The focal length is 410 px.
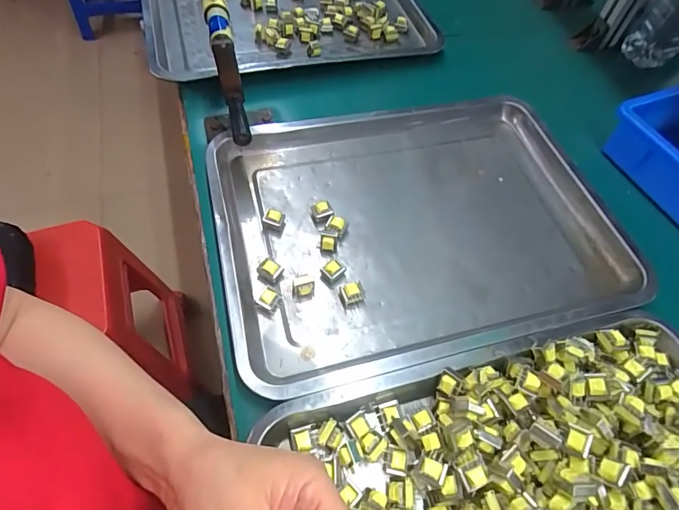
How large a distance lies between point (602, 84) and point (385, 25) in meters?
0.327

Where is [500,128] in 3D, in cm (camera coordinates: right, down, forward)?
(20.0, -15.7, 51.2)

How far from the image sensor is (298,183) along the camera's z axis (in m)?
0.455

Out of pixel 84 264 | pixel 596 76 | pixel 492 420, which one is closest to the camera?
pixel 492 420

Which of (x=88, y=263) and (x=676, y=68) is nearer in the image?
(x=676, y=68)

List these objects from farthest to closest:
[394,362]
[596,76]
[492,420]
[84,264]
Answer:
[84,264], [596,76], [394,362], [492,420]

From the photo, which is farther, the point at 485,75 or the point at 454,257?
the point at 485,75

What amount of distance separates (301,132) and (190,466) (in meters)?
0.351

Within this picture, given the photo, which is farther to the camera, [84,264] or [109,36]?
[109,36]

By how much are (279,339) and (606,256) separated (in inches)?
13.18

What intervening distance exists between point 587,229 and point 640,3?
360mm

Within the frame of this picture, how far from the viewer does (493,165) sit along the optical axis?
1.600 feet

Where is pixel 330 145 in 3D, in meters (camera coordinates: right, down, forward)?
(-0.010, -0.126, 0.478)

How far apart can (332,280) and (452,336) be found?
0.119 meters

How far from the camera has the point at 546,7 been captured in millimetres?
654

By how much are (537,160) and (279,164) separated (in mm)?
298

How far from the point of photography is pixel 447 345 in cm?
34.6

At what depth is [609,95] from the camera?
0.600 metres

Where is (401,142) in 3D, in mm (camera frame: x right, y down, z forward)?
(73, -132, 485)

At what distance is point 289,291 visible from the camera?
386mm

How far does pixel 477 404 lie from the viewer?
311mm

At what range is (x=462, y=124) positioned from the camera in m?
0.502

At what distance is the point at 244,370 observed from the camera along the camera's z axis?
329 mm
